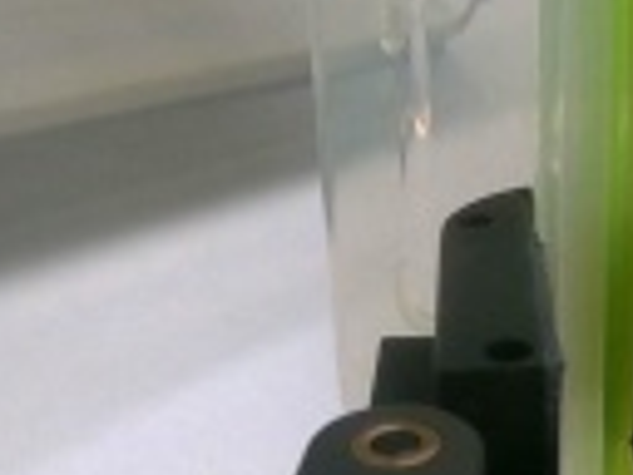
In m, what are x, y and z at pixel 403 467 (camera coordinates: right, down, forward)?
(0.006, 0.016, 0.073)

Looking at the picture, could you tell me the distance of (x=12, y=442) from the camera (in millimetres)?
275

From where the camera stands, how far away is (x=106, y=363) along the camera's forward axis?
0.990ft

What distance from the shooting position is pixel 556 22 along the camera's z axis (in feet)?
0.340

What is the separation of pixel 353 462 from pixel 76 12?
0.308 meters

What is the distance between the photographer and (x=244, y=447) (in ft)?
1.009

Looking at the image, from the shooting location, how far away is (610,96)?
102 mm

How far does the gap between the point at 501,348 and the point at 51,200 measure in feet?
0.832

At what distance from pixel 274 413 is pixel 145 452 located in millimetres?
43

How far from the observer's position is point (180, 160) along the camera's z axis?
357 mm

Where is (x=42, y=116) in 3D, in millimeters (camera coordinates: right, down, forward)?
(-77, -34, 334)

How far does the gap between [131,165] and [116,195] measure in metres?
0.014

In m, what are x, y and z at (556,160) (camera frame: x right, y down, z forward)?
(0.024, -0.008, 0.106)

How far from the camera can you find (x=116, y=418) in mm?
293

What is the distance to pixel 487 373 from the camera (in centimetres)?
8.2

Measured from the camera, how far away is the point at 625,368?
106 millimetres
